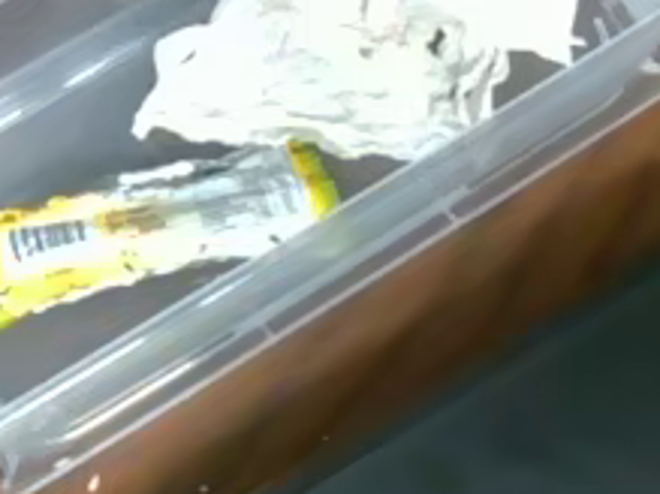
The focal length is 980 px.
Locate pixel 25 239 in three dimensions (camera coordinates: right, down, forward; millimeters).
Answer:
(-103, -1, 357)

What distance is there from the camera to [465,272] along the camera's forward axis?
383 mm

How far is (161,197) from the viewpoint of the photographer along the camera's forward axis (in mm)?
367

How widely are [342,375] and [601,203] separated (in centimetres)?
12.4

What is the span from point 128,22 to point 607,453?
0.810 ft

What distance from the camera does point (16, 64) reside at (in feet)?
1.261

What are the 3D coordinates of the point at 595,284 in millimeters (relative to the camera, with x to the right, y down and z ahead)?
(106, 15, 380)

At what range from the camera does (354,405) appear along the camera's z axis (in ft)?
1.227

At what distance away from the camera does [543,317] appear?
37.8 centimetres

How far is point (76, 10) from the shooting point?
0.374m

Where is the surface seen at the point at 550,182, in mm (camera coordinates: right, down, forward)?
(89, -26, 390)

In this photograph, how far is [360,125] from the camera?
1.250 ft

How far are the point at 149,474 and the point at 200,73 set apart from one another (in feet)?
0.495

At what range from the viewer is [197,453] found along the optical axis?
0.373m

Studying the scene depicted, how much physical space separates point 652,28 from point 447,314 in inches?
5.23

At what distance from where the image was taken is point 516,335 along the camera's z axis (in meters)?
0.373

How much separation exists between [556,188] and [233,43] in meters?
0.136

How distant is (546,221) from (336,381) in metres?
0.105

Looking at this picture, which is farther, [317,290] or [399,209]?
[317,290]
